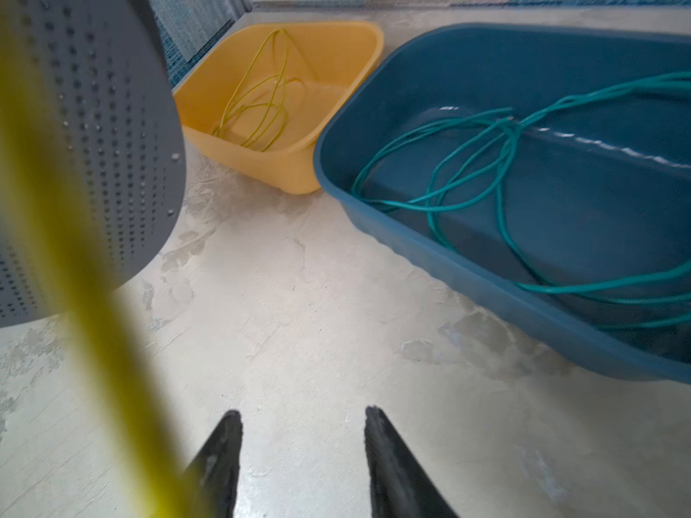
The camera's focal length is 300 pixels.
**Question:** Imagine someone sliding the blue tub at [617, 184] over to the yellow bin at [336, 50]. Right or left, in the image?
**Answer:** Left

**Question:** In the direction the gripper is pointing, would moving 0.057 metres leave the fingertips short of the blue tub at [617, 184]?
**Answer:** Yes

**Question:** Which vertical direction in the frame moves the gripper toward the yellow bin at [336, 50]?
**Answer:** Up

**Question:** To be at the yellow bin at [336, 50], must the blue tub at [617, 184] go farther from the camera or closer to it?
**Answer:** Farther

